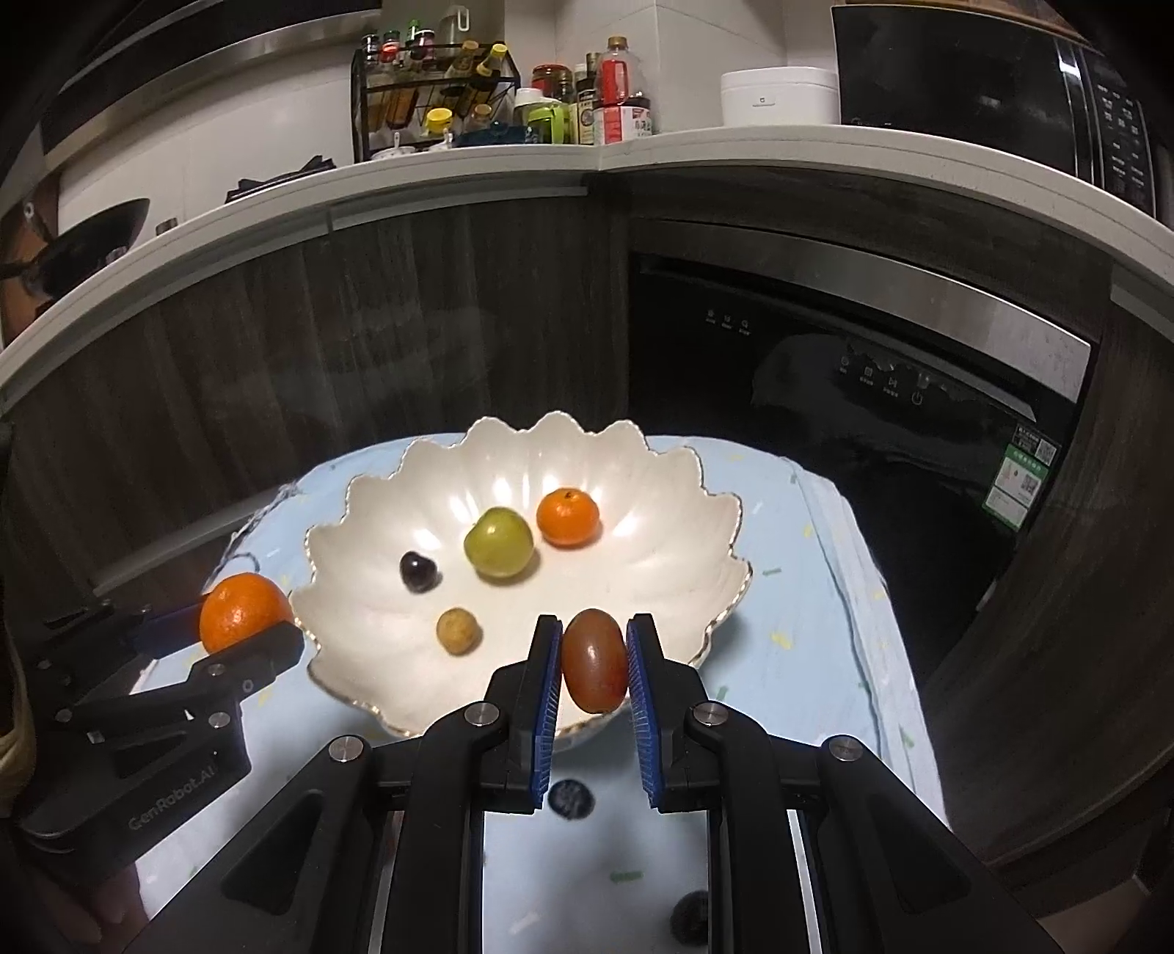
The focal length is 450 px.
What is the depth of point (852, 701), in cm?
21.8
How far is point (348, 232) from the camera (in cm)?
41.3
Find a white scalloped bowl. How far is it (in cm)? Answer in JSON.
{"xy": [662, 558], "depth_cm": 31.2}
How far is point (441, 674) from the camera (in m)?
0.25
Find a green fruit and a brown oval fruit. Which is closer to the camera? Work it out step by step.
Green fruit: at (499, 544), depth ≈ 29.3 cm
Brown oval fruit: at (593, 650), depth ≈ 10.7 cm
Depths: 10.7 < 29.3
Closer: brown oval fruit
